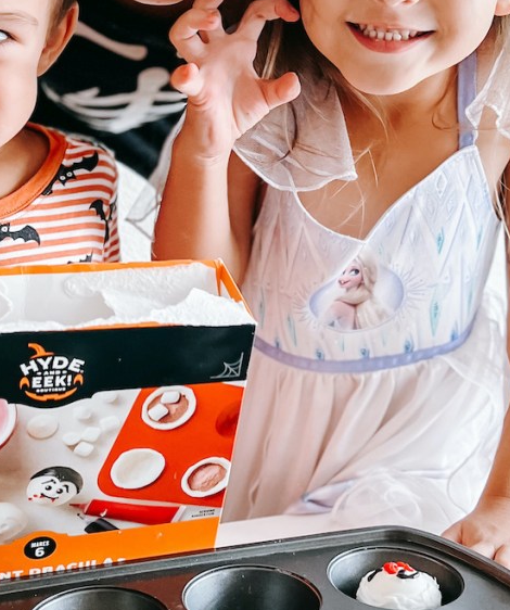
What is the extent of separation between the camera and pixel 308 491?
1029mm

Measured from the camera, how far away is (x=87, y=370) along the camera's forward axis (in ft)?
1.99

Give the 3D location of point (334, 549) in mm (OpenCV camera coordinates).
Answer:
(52, 163, 755)

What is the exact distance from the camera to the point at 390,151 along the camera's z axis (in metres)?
0.99

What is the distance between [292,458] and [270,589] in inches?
12.6

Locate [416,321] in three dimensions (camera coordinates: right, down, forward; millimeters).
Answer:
(146, 14, 1015)

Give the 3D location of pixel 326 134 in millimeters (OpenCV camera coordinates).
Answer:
(62, -148, 948)

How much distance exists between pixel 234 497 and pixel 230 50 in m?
0.44

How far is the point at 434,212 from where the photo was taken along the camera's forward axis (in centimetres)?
99

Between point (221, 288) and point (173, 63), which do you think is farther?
point (173, 63)

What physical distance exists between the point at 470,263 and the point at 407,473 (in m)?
0.20

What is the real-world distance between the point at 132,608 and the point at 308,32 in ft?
1.47

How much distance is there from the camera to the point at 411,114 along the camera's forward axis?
0.99 meters

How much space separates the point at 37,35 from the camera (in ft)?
2.50

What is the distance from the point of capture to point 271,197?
1.01m

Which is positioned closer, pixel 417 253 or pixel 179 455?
pixel 179 455

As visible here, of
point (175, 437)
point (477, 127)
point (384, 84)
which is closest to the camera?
point (175, 437)

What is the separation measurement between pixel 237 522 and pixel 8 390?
332mm

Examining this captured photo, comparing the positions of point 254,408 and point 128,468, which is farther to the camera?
point 254,408

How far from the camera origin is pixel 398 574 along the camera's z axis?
0.72 m

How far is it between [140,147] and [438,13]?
43 cm

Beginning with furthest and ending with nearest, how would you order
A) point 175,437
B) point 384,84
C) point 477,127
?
point 477,127
point 384,84
point 175,437

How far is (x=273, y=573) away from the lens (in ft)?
2.37
